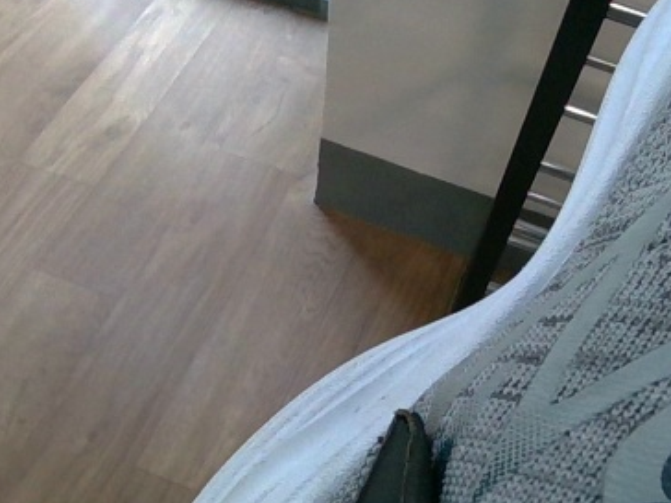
Question: Determine whether the surface at column 655, row 245 is positioned at a distance of less than 5 centimetres from the camera.
Answer: no

Question: Check: the surface at column 137, row 354 nearer than 58 centimetres to camera?
Answer: no

Question: Is it the surface at column 476, row 411 or the surface at column 41, row 116 that's closer to the camera? Reply in plain English.
Answer: The surface at column 476, row 411 is nearer the lens.

Question: What is the depth value of the surface at column 364, row 255, in cm? Reply in plain English.
Answer: About 83.9 centimetres from the camera.

Question: So how far away from us is the surface at column 640, row 323 in this picture, in cm? Reply in plain English.
Answer: 7.9 centimetres from the camera.

Question: depth from camera for the surface at column 98, row 330
(Unit: cm) Reply in plain English.
Answer: Maybe 76.4 centimetres.

Question: How far is the surface at column 476, row 411 to the surface at column 137, row 354, in cm? Reply in plain English.
Answer: Roughly 70.5 centimetres.

